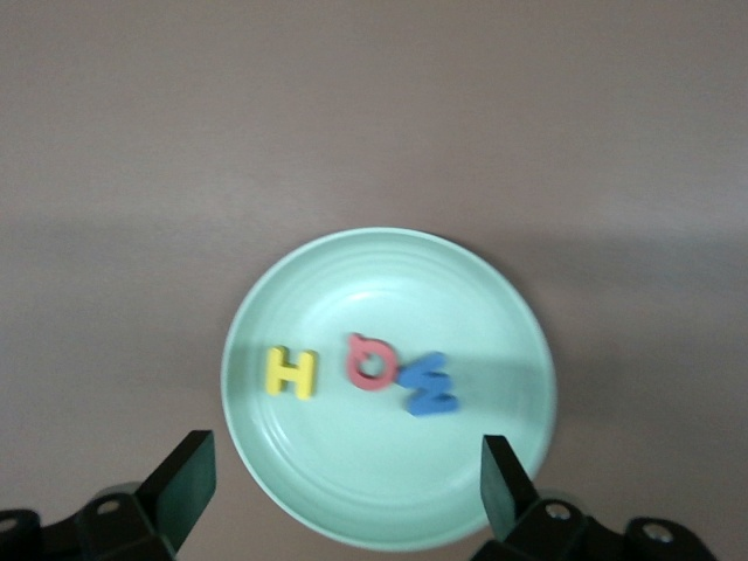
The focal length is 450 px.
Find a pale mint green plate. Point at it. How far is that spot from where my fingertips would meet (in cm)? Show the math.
Where the fingertips would meet: pixel (349, 456), depth ≈ 16.4 cm
Pale mint green plate: pixel (375, 476), depth ≈ 29.9 cm
Ahead = object depth - fingertip depth = 29.9 - 16.4 = 13.5 cm
Right of the fingertips ≈ 0.9 cm
Down from the fingertips ≈ 6.4 cm
Total distance = √(ahead² + right² + down²) = √(13.5² + 0.9² + 6.4²) = 15.0 cm
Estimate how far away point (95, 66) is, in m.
0.300
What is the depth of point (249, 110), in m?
0.291
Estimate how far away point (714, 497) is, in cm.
28.2
